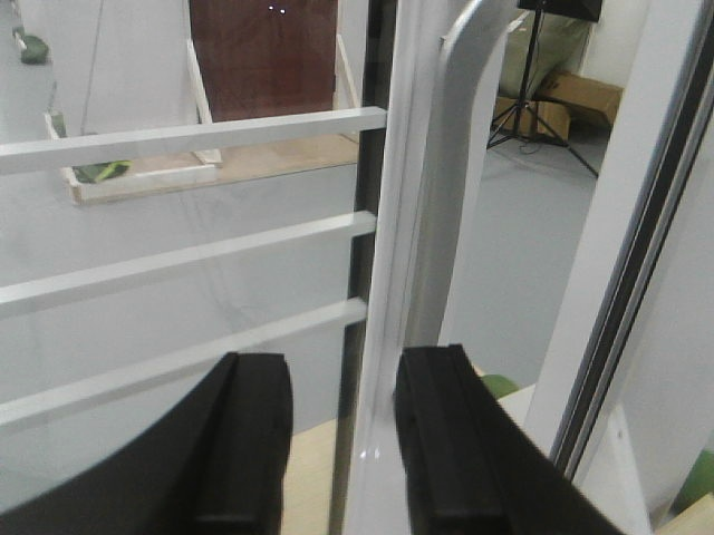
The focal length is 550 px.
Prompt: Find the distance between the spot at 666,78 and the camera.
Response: 47.2 centimetres.

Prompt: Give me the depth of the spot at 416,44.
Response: 29.0 centimetres.

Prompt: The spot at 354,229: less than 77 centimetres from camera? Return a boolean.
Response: True

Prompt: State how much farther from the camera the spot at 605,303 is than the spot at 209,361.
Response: 23.6 centimetres.

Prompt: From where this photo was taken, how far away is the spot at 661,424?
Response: 75.7 centimetres.

